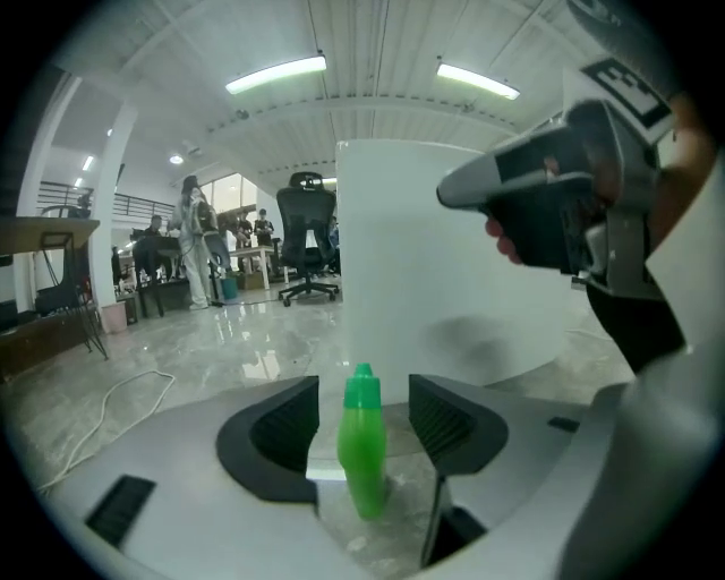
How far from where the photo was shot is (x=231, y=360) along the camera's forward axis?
1.803ft

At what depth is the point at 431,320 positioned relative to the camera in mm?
316

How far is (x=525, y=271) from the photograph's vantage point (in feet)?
1.032

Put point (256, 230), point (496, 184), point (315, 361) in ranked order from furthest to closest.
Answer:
1. point (256, 230)
2. point (315, 361)
3. point (496, 184)

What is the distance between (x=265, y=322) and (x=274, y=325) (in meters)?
0.137

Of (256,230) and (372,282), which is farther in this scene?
(256,230)

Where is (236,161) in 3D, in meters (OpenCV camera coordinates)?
(-2.766, -2.746, 2.598)

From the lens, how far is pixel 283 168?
11.536 ft

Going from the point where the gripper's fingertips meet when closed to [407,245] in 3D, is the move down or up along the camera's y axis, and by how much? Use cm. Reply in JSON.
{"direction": "up", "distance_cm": 13.3}

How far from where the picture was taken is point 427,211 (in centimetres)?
28.4

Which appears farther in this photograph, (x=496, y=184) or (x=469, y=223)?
(x=469, y=223)

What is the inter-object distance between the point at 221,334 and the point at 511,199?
1.237 metres

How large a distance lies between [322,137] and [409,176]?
3780 mm

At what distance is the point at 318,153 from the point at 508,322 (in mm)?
4466

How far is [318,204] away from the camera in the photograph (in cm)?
137.5

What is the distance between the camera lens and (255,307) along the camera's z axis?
4.844 ft

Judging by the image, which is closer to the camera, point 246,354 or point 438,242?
point 438,242

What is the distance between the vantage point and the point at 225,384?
1.332 ft

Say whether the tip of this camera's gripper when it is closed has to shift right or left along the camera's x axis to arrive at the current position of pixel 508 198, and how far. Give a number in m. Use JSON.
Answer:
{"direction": "right", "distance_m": 0.110}

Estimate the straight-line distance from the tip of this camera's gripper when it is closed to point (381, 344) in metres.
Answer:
0.216

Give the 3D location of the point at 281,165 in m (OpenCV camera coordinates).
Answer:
(-2.069, -3.043, 3.395)

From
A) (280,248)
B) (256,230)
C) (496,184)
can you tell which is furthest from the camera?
(256,230)

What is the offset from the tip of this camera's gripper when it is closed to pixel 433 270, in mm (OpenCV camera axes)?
(115, -90, 191)

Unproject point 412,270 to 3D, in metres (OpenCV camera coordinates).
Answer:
(0.084, -0.036, 0.300)

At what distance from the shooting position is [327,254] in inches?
60.15

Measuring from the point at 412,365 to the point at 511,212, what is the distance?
1.025 ft

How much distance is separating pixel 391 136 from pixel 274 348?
4065 mm
